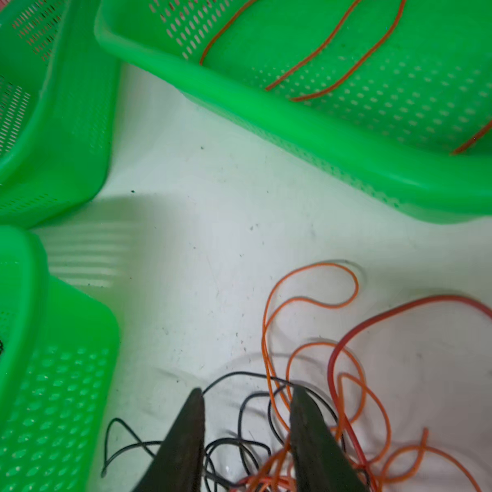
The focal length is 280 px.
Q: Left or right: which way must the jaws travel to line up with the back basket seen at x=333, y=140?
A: Right.
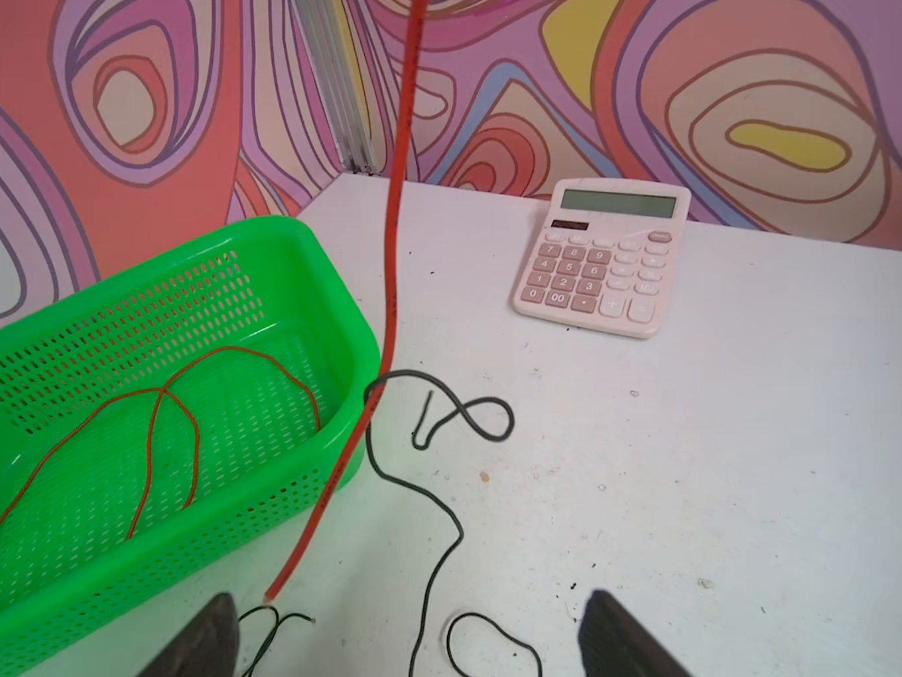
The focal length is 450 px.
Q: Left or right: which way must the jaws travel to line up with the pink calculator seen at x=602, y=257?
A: Right.
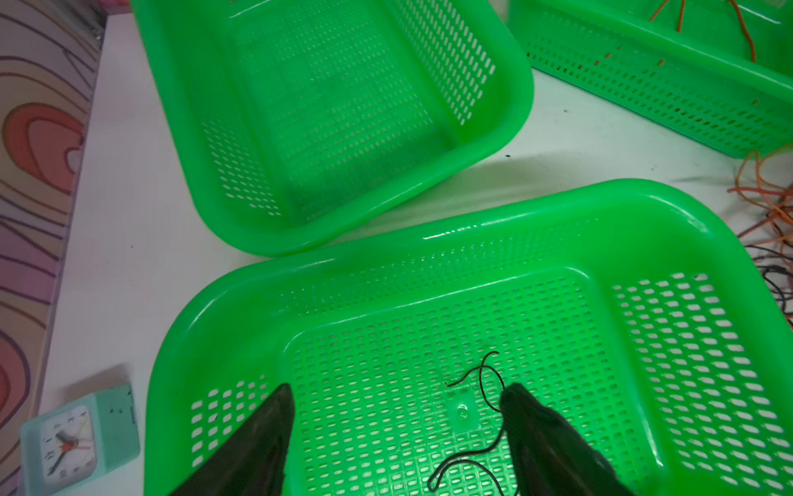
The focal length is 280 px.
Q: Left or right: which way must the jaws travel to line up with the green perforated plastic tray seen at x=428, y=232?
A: Right.
